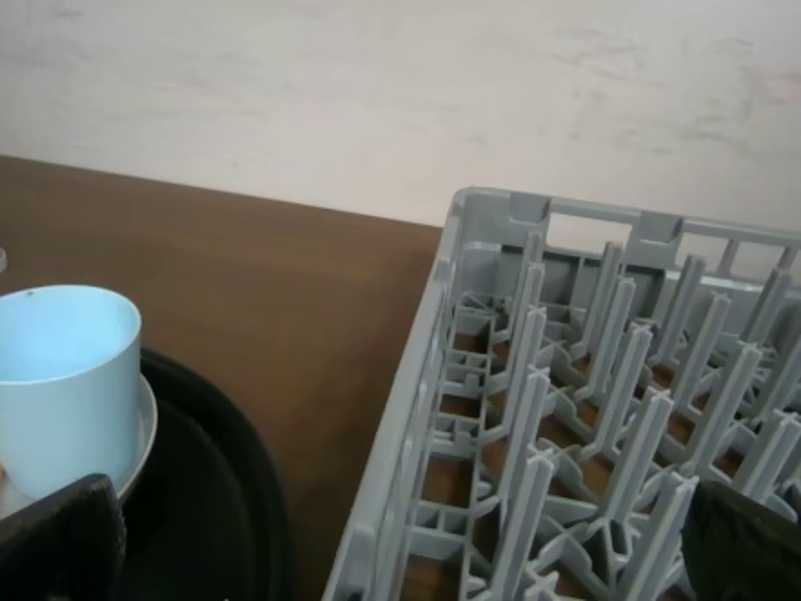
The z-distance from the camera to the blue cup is 30.4 cm.
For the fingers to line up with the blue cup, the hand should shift 18.6 cm to the left.
